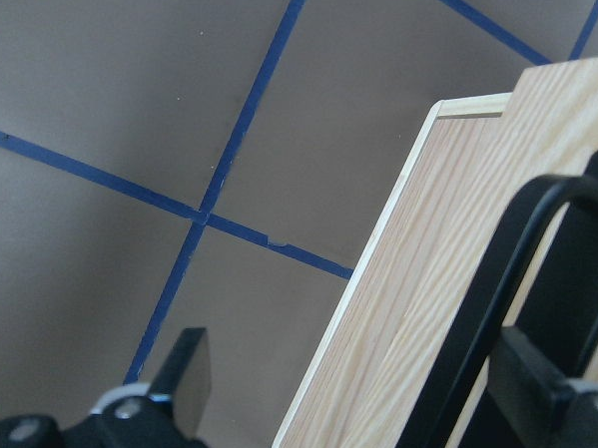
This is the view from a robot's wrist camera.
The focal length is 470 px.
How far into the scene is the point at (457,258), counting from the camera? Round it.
24 cm
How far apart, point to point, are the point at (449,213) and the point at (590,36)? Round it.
24 cm
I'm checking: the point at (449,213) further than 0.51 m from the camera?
No
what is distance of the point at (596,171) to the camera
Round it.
14 cm
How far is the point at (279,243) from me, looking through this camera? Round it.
37 cm
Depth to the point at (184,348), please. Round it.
13 cm
